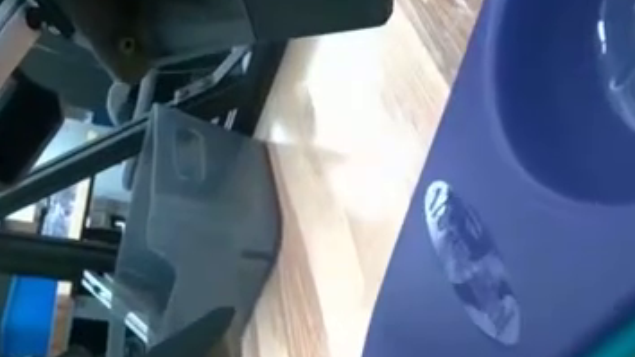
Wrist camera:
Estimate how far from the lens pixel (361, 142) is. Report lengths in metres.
0.236m
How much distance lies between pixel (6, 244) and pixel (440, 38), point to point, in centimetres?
45.7cm
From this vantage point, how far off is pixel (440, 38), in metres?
0.194m
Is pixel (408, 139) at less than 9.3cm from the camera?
no
